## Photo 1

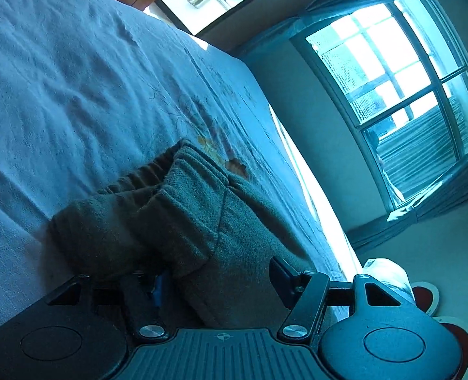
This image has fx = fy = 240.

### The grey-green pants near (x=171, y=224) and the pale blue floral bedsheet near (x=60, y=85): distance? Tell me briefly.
Approximately 15 centimetres.

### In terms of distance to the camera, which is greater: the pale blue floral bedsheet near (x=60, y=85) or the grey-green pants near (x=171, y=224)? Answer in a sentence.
The pale blue floral bedsheet is deeper.

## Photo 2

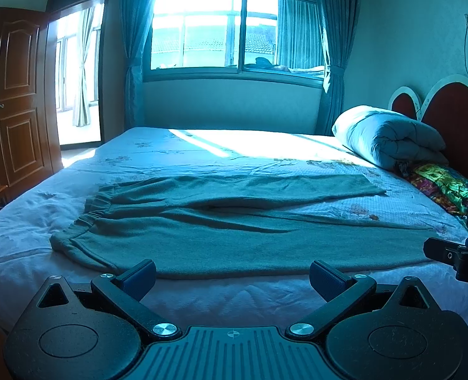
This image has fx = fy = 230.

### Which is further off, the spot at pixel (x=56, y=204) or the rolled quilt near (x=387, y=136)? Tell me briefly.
Looks like the rolled quilt near (x=387, y=136).

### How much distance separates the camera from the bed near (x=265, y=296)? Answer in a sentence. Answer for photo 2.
I'd say 29 centimetres.

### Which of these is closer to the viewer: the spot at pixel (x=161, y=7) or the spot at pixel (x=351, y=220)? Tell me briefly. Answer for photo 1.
The spot at pixel (x=351, y=220).

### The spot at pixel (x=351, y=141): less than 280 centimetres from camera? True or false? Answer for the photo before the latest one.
True

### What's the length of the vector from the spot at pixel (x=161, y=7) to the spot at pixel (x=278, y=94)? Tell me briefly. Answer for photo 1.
Looks like 244 centimetres.

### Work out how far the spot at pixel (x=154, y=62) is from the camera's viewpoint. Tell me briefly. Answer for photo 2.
178 centimetres.

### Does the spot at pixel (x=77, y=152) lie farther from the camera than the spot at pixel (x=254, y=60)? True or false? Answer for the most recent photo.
True

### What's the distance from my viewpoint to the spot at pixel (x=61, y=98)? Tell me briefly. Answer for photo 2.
296 centimetres, roughly.

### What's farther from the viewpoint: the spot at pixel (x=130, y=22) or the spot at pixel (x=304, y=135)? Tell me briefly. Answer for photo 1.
The spot at pixel (x=304, y=135), by depth.

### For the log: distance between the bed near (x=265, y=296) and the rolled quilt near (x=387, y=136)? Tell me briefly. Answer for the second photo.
Looks like 95 centimetres.

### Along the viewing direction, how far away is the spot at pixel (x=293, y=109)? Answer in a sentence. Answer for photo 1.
I'd say 157 centimetres.

